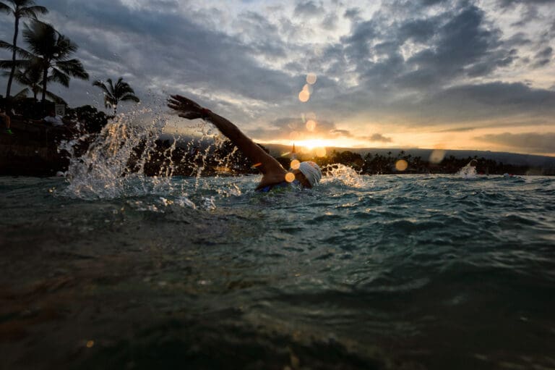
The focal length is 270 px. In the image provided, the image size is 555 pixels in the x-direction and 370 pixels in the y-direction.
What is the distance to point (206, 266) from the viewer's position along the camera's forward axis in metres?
2.35

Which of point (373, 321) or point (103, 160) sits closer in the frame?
point (373, 321)

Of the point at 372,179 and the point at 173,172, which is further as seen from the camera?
the point at 173,172

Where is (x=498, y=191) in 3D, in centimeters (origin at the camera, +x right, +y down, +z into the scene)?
(655, 19, 798)

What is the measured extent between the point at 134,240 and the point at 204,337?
188 centimetres

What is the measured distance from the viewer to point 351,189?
28.6 ft

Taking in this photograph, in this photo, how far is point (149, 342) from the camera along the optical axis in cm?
135

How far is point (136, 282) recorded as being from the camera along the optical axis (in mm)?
1947

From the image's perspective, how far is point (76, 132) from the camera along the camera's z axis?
2072 cm

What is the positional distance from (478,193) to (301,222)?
17.8 ft

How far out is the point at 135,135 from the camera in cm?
689

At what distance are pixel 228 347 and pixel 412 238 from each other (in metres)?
2.71

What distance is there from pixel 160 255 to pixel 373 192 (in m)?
6.75

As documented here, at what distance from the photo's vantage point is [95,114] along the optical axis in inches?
1307

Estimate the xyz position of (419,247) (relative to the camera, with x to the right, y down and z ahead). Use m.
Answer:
(1.55, 0.69, 2.95)

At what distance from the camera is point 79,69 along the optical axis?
95.9 feet

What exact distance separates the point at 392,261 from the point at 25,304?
2.76 metres

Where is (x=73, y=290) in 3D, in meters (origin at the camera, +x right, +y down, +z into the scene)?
(-1.35, 0.70, 1.78)

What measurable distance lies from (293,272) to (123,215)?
278 cm

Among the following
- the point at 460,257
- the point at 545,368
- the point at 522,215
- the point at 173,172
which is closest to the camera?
the point at 545,368

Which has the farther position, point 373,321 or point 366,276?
point 366,276

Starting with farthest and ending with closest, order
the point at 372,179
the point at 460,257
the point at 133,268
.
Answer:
the point at 372,179, the point at 460,257, the point at 133,268

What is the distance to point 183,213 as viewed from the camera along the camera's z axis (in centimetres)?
423
